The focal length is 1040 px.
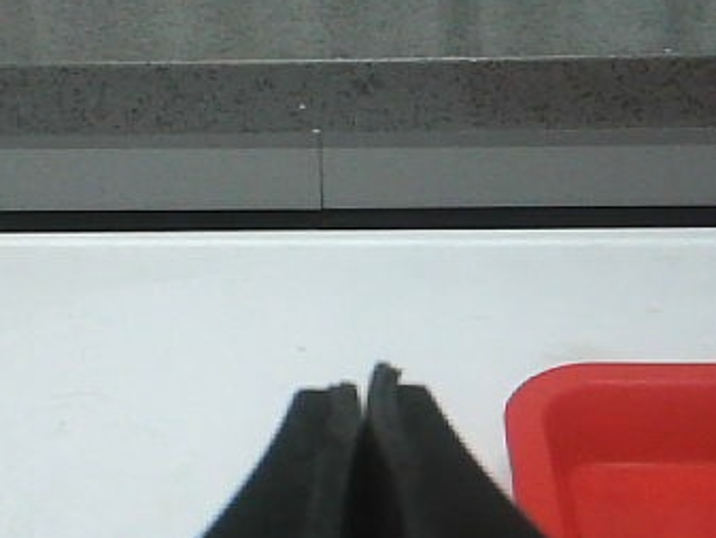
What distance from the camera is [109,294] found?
514 millimetres

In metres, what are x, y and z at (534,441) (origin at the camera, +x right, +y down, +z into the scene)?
(0.060, 0.058, 0.359)

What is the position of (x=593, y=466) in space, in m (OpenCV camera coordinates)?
(0.086, 0.072, 0.387)

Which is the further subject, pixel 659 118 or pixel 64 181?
pixel 64 181

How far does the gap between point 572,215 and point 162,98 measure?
23.1 cm

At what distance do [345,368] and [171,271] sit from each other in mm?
128

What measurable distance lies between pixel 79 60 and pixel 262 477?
468mm

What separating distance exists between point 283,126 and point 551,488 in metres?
0.266

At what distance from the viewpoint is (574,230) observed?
0.561m

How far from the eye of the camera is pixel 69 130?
54.4cm

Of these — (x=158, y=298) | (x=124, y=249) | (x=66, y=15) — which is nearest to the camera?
(x=158, y=298)

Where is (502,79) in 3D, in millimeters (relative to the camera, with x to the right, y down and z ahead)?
(73, -95, 519)

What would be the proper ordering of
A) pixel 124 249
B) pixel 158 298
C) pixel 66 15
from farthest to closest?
1. pixel 66 15
2. pixel 124 249
3. pixel 158 298

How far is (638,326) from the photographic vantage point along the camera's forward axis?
0.477 metres

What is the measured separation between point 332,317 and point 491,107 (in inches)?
5.38

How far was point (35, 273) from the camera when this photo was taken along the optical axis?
53.5cm

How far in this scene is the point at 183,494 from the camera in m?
0.387

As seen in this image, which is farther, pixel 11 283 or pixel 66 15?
pixel 66 15

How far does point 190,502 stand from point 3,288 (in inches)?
7.76

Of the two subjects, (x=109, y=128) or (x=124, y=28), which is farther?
(x=124, y=28)

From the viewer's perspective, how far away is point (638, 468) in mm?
387

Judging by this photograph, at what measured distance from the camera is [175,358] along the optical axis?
1.523 ft

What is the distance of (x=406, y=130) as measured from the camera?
1.760 feet
